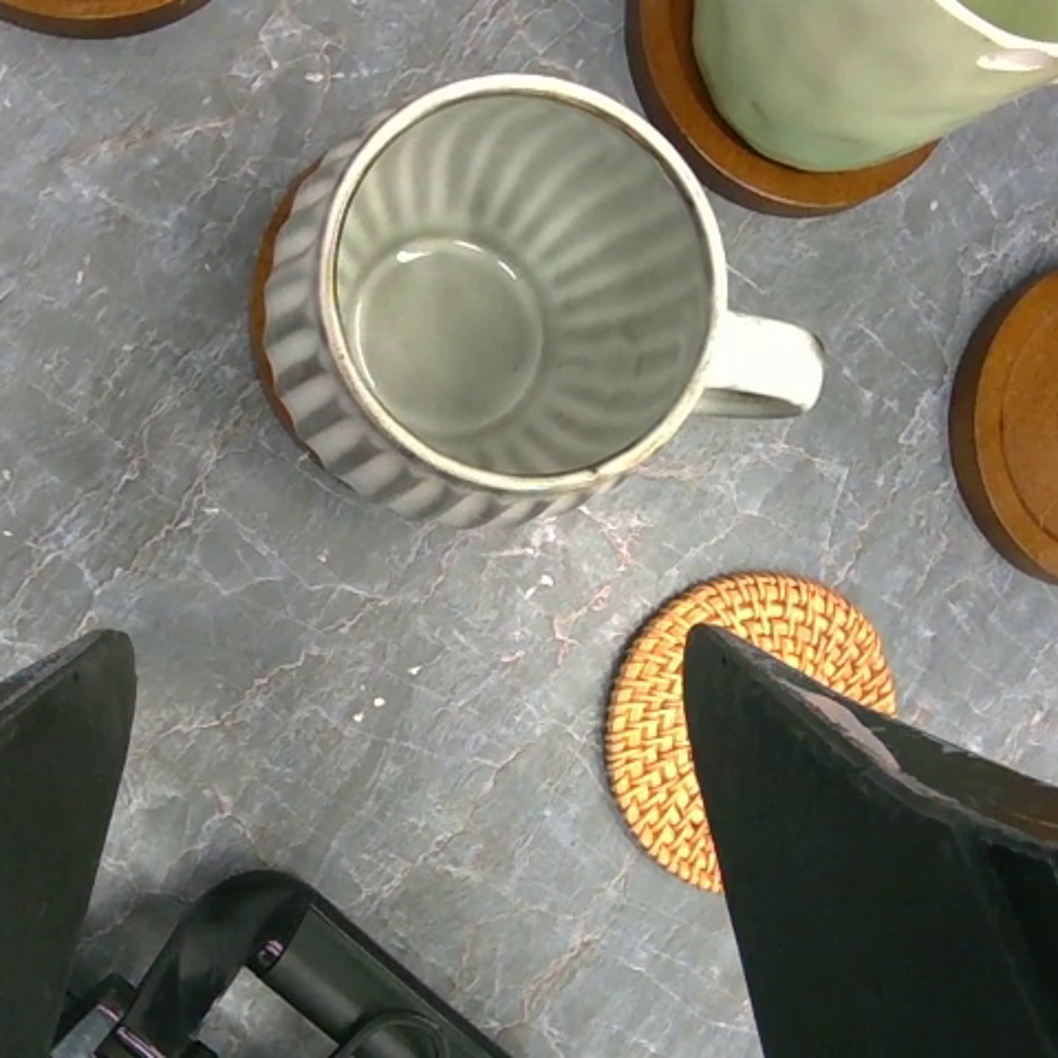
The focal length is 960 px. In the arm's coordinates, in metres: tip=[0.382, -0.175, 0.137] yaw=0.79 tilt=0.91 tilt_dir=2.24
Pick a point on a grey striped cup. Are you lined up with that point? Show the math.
Grey striped cup: at (503, 287)
Where the gripper would land if lowered vertically: (343, 606)
Gap right in the image: about 0.044 m
Gap up in the image: about 0.089 m
Image right, in the arm's axes = (cos(yaw), sin(yaw)) = (cos(0.79), sin(0.79)) = (0.704, 0.710)
Image up, in the arm's axes = (-sin(yaw), cos(yaw)) = (-0.710, 0.704)
Move = gap right * image right + gap up * image up = 0.044 * (0.704, 0.710) + 0.089 * (-0.710, 0.704) = (-0.032, 0.094) m
Goal = tip + move = (0.382, -0.175) + (-0.032, 0.094) = (0.350, -0.081) m
Distance to move = sqrt((-0.032)^2 + 0.094^2) = 0.099 m
Lined up (within 0.02 m)? 0.099 >= 0.02, so no
